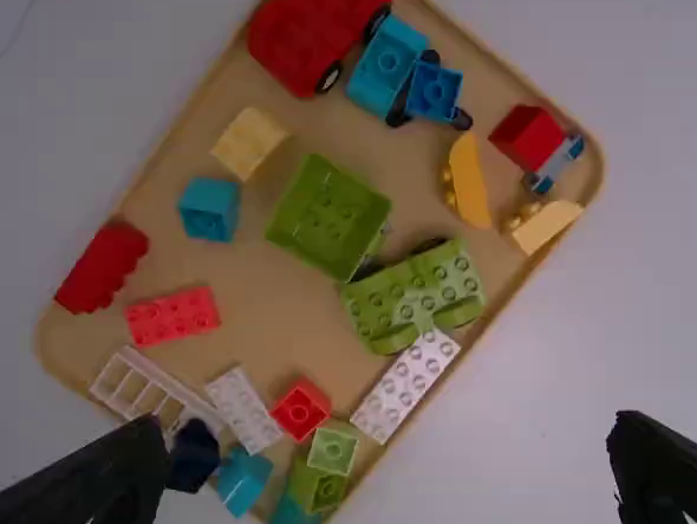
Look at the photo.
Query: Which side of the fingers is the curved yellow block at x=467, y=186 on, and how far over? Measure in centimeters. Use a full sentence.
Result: The off-center distance of the curved yellow block at x=467, y=186 from the gripper centerline is 5.1 centimeters right.
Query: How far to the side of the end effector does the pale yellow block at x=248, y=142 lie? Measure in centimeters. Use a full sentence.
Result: Relative to the jaws, the side-to-side position of the pale yellow block at x=248, y=142 is 9.5 centimeters left.
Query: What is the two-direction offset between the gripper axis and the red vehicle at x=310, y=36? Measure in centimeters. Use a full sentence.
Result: For the TCP to aim directly at the red vehicle at x=310, y=36, the required in-plane correction is 5.1 centimeters left and 7.9 centimeters up.
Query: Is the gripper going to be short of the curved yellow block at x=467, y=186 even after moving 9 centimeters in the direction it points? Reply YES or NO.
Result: YES
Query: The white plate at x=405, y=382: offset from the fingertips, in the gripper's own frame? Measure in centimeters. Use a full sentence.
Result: Measured from the fingertips in the gripper's frame, the white plate at x=405, y=382 lies 1.2 centimeters right, 15.1 centimeters down and 20.1 centimeters forward.
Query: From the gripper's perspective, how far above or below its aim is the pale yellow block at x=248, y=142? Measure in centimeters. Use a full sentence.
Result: According to the wrist camera, the pale yellow block at x=248, y=142 sits relative to the claw's center line at 1.4 centimeters up.
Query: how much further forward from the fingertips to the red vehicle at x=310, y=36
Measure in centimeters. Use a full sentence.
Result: In the gripper's forward direction, the gap from the tips to the red vehicle at x=310, y=36 measures 26.2 centimeters.
